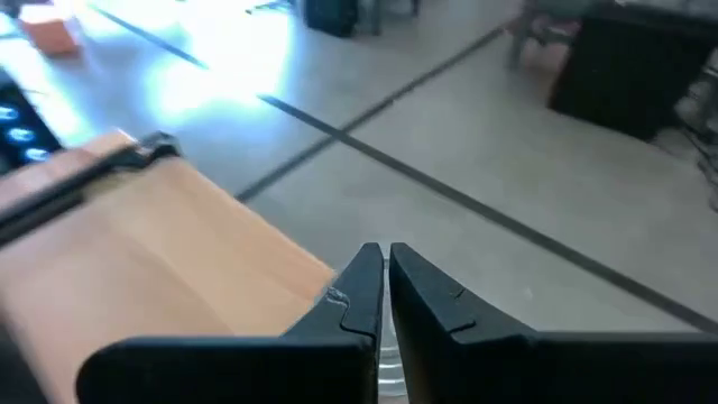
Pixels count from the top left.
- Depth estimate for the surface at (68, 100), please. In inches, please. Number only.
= 97.0
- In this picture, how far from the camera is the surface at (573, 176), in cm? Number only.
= 184.0
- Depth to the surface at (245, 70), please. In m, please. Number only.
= 2.730
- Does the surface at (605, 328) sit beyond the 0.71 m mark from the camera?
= yes
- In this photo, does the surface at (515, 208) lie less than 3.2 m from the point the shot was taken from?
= yes
